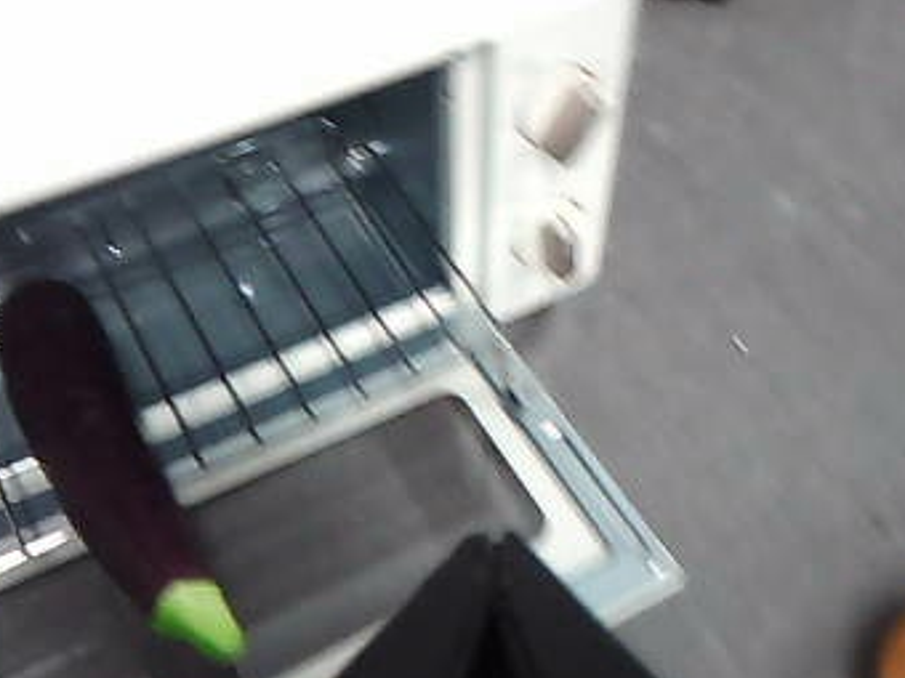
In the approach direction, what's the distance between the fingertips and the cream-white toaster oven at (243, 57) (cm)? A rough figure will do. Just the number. 32
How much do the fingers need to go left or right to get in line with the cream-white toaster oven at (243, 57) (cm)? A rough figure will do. 9 left
